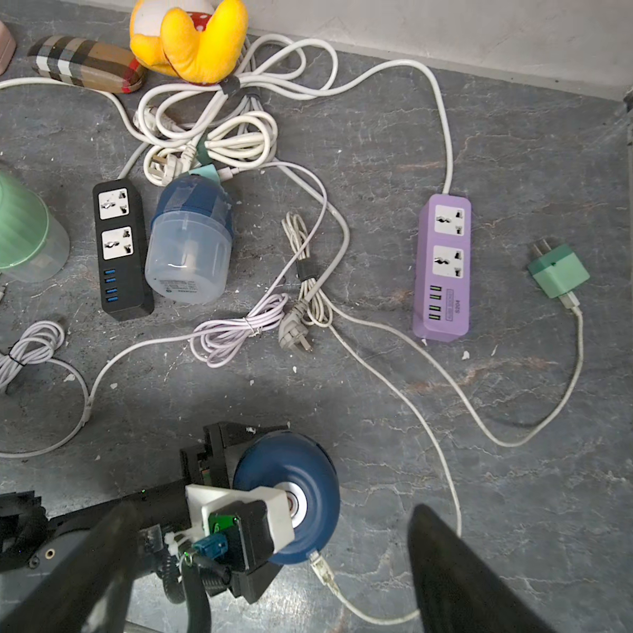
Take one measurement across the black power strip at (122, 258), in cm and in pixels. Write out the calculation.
Real size: about 16.1 cm
Edges: (113, 181), (129, 318)
Size in pixels = sqrt((129 - 113)^2 + (318 - 181)^2) = 138 px
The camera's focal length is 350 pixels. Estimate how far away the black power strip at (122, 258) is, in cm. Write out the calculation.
Distance from the camera = focal length * real size / size in pixels = 350 * 16.1 / 138 = 40.8 cm
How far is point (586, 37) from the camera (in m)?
0.460
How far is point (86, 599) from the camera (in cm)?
7.0
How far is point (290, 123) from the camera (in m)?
0.489
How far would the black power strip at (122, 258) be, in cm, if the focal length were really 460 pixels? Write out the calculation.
Distance from the camera = focal length * real size / size in pixels = 460 * 16.1 / 138 = 53.7 cm
